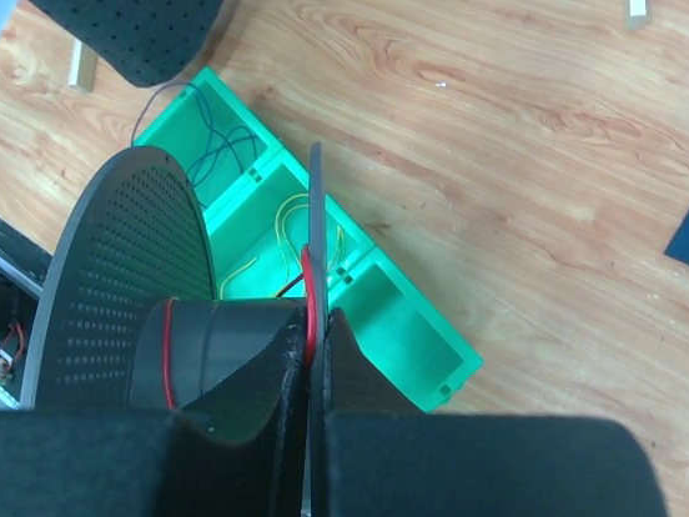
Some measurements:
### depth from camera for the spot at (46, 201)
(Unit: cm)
63.0 cm.

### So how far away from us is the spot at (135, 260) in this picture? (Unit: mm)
166 mm.

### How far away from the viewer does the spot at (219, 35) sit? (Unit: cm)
59.5 cm.

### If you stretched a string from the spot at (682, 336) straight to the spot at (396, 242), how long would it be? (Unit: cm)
24.5 cm.

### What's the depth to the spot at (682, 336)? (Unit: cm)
42.5 cm.

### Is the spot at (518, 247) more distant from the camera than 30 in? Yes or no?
No.

